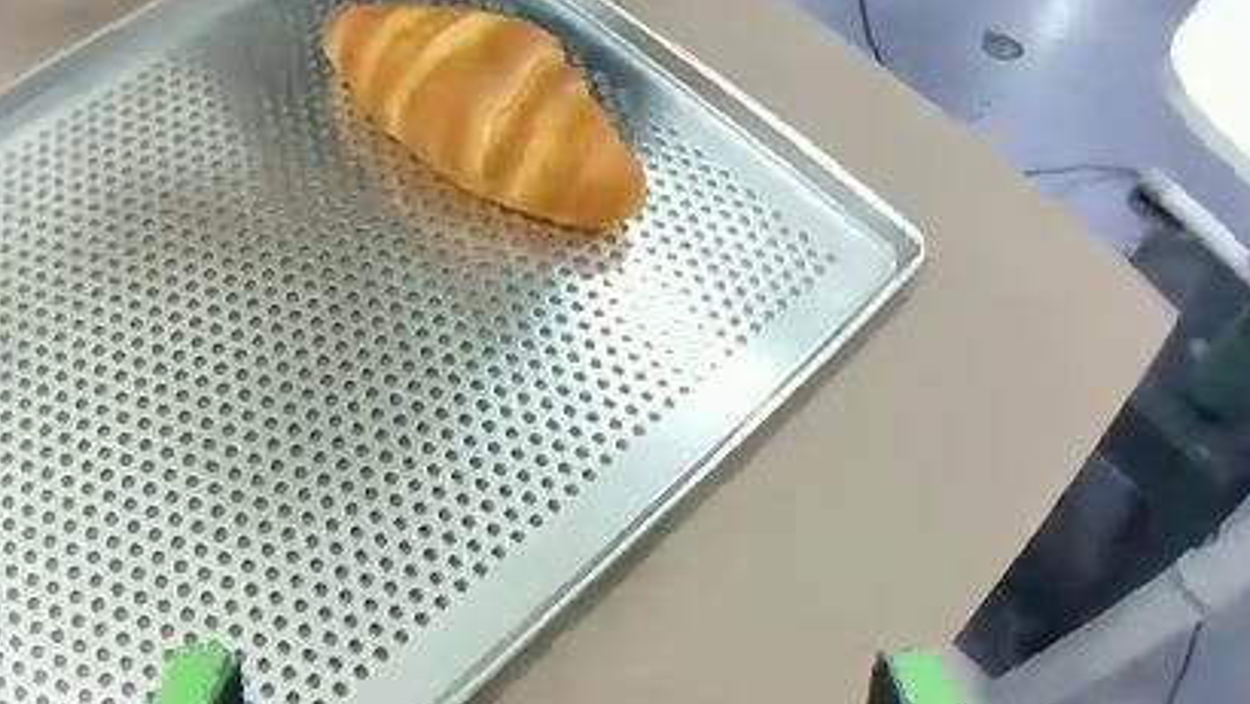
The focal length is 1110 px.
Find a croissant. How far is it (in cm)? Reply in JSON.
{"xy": [480, 92], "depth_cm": 38.5}
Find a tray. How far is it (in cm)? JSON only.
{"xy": [147, 367], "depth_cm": 36.4}
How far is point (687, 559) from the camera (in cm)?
35.0
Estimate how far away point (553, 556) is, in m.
0.34
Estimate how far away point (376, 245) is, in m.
0.40
